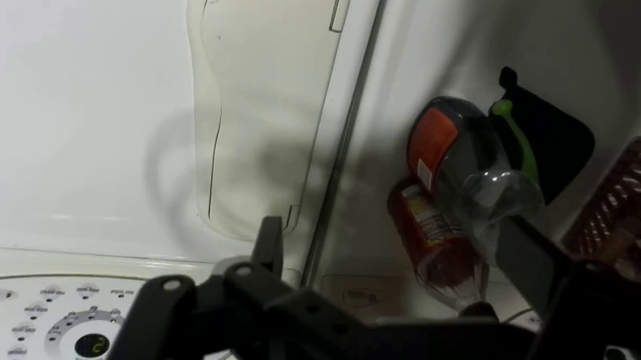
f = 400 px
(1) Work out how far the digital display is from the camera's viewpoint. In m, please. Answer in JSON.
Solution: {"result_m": 0.435}
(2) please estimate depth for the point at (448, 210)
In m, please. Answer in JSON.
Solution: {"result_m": 0.394}
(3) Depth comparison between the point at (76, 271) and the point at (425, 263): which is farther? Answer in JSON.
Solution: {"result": "point at (76, 271)"}
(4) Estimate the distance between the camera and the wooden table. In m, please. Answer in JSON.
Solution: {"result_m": null}
